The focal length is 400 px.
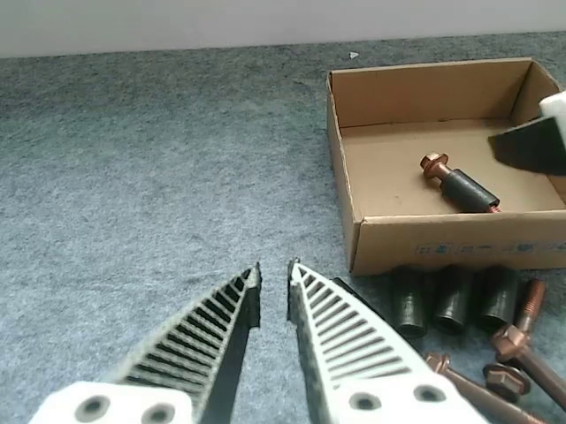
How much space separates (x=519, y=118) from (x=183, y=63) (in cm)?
32.3

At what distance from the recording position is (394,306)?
0.215 metres

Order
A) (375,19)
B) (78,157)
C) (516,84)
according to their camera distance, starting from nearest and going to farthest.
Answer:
(516,84)
(78,157)
(375,19)

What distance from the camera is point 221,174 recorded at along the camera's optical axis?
1.011ft

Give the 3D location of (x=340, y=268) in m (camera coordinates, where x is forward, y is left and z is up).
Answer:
(0.246, -0.035, -0.035)

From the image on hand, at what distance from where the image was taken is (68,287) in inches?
9.81

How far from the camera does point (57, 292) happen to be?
0.811 feet

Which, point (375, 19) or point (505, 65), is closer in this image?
point (505, 65)

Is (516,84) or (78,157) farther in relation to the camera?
(78,157)

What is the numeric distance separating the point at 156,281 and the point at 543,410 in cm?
21.7

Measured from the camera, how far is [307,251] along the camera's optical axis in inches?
10.10

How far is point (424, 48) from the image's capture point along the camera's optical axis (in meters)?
0.416

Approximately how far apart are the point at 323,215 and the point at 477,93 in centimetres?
16.2

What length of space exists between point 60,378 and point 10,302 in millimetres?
67

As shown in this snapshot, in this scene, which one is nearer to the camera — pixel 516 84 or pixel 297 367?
pixel 297 367

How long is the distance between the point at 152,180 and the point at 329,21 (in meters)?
0.257

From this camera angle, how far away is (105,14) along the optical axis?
0.422 metres

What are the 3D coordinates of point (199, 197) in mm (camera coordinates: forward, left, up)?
(293, 61, 10)

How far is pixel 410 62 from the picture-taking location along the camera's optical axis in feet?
1.311

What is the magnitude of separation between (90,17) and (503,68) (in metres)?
0.403

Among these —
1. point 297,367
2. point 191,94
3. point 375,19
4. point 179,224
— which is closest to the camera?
point 297,367

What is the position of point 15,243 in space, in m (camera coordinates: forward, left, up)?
(0.275, 0.184, -0.022)

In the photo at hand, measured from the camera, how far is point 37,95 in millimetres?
400
